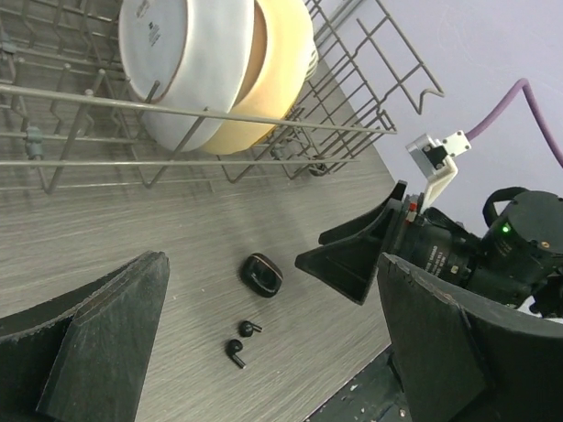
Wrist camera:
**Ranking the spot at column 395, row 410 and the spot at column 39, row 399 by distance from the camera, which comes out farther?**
I'd go with the spot at column 395, row 410.

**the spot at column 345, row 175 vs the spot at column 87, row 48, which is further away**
The farther one is the spot at column 345, row 175.

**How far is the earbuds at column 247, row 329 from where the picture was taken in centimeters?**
Close to 38.5 cm.

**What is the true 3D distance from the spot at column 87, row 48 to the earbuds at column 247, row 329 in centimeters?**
approx 37.6 cm

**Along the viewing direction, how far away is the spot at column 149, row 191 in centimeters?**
Maybe 40.1 cm.

